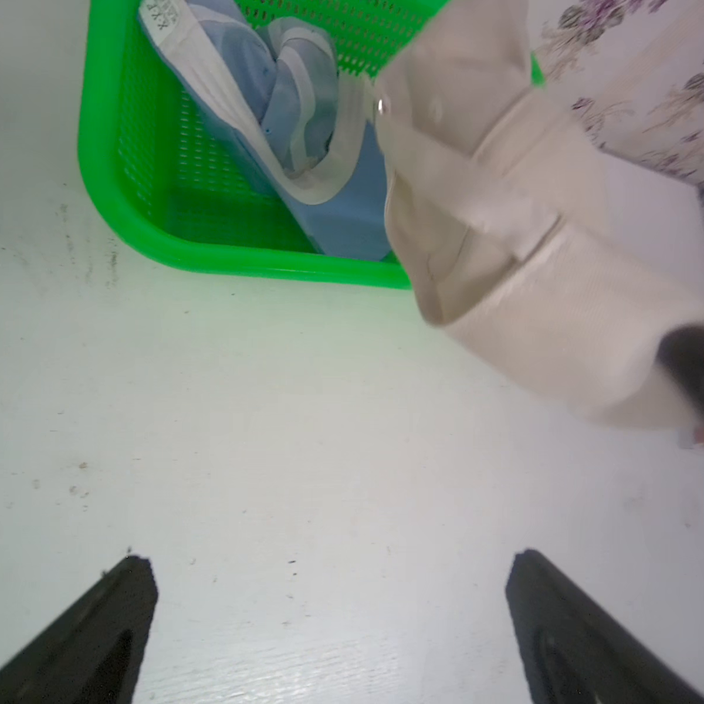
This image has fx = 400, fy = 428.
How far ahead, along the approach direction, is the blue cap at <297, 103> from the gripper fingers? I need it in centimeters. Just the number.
28.2
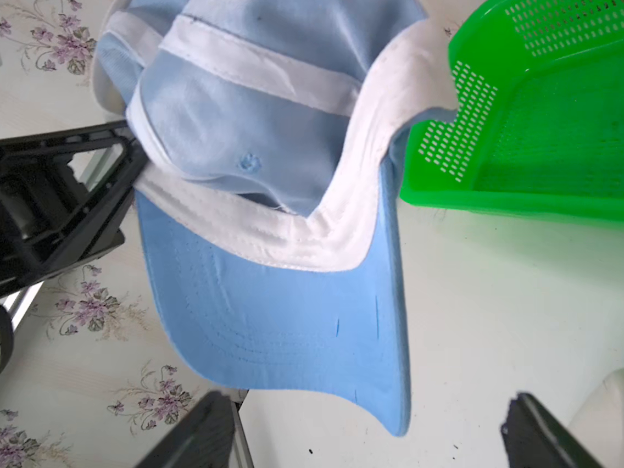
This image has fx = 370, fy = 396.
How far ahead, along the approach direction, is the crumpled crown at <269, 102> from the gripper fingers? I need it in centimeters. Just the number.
8.0
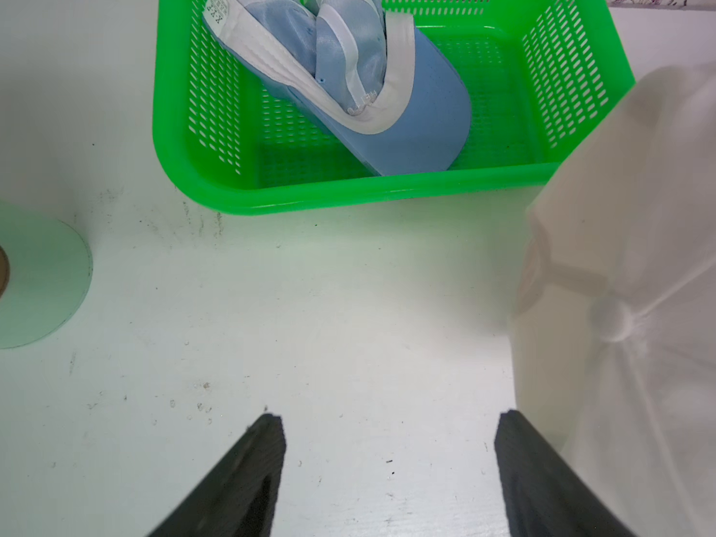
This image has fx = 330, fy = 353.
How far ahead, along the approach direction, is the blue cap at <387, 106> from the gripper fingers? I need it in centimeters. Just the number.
29.8
